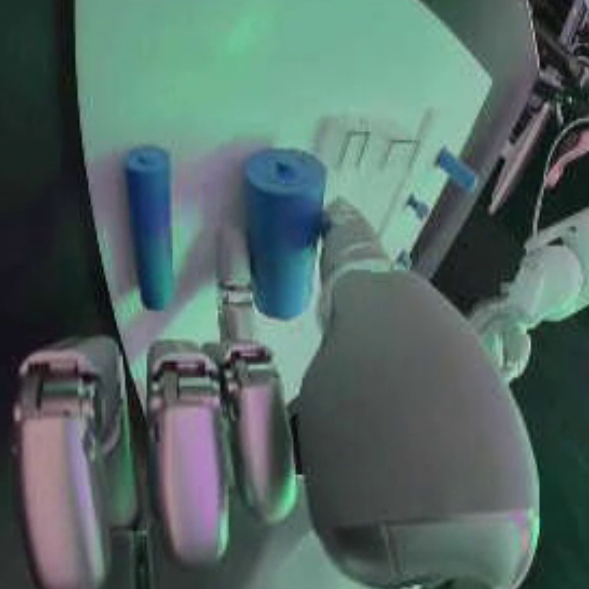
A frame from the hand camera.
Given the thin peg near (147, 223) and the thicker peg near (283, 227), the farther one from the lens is the thicker peg.
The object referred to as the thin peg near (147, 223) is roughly 4.8 cm long.
